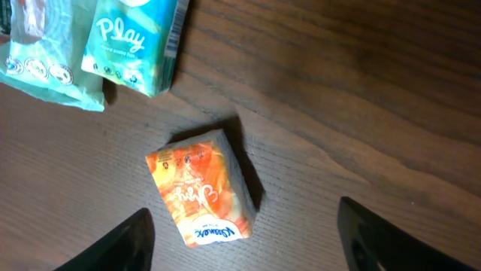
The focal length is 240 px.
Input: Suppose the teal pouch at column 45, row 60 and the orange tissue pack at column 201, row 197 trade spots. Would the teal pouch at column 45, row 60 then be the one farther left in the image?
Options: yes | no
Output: no
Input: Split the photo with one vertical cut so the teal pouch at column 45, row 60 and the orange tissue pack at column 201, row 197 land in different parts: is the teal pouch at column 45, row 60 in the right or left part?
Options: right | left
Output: left
